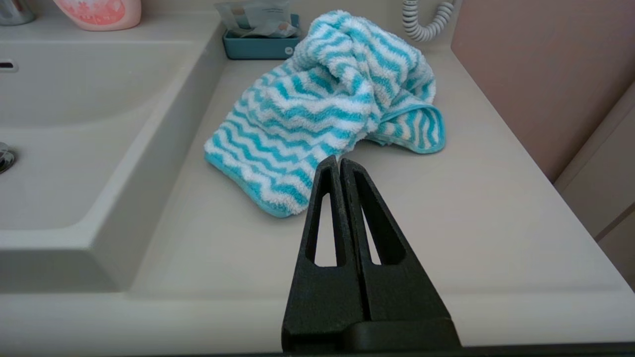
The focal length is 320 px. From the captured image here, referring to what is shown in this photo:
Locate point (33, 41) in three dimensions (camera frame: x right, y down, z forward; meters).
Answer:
(-0.363, -0.178, 0.406)

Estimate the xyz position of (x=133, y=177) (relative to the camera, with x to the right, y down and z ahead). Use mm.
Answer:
(-146, -3, 251)

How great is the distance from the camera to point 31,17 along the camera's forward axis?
44.4cm

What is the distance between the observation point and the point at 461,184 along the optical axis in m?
0.31

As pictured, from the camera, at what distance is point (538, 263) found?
9.92 inches

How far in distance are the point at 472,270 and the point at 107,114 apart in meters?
0.48

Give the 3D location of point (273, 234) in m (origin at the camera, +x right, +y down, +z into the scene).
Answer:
(-0.038, 0.045, 0.268)

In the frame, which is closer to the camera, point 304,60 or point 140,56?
point 304,60

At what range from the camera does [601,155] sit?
1.865 ft

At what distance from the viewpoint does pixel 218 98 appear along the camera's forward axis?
0.41 metres

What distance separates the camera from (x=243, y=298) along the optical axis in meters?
0.23

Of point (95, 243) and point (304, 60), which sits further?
point (304, 60)

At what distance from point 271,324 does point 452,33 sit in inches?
18.94

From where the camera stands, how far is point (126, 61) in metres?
0.41

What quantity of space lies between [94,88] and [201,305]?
370 millimetres

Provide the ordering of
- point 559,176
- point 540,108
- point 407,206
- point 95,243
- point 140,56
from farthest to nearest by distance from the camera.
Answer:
1. point 559,176
2. point 540,108
3. point 140,56
4. point 407,206
5. point 95,243

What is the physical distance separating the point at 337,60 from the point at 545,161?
23.78 inches

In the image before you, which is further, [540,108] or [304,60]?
[540,108]

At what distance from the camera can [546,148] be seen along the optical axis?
638 millimetres

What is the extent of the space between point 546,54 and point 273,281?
0.55 metres

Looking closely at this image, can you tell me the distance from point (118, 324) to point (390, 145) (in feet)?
0.94

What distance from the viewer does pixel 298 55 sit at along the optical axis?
0.31 meters

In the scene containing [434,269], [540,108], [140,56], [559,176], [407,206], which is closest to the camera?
[434,269]
